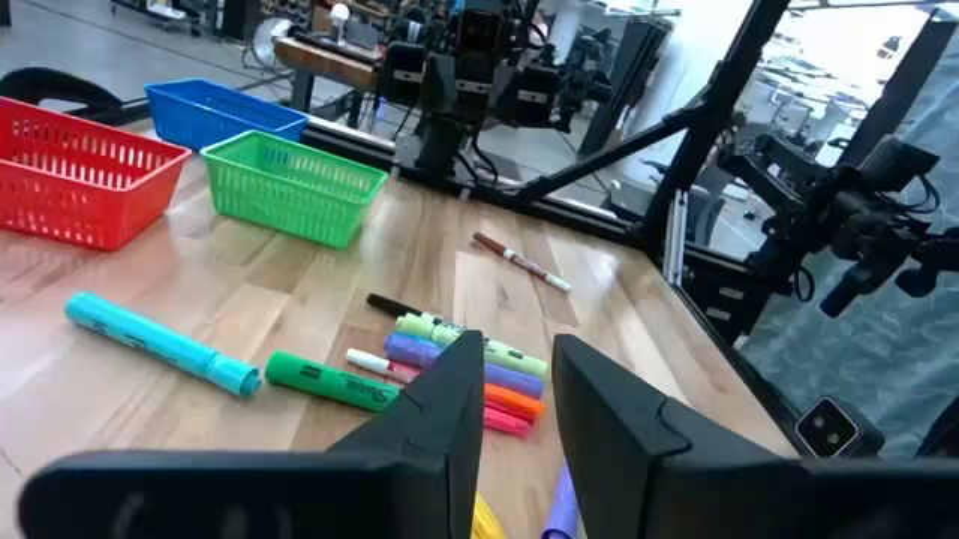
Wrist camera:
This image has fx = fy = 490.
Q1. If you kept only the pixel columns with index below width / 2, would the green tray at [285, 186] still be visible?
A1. Yes.

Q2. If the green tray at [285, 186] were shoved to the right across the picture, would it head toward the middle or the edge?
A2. The middle.

